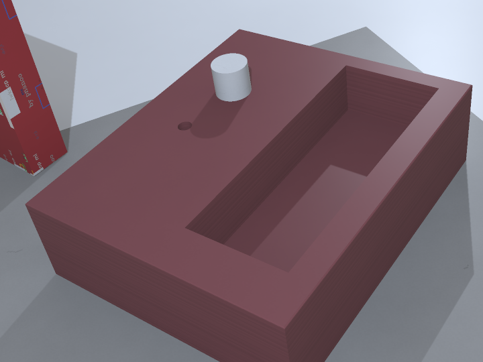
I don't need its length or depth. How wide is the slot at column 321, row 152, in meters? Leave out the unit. 0.05
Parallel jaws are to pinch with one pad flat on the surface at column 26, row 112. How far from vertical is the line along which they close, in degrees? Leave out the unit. 90
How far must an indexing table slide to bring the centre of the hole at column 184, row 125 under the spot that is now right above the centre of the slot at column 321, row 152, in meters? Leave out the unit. 0.07
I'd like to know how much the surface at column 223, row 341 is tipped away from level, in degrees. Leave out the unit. 90
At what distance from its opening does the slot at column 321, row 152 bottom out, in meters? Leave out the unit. 0.03
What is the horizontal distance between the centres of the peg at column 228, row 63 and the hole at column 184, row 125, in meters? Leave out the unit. 0.03
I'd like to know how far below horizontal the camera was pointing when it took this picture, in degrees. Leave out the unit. 40
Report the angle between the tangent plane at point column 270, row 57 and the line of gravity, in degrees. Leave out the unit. 90
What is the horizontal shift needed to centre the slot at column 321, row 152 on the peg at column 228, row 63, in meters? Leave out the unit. 0.07
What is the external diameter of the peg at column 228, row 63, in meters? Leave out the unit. 0.02
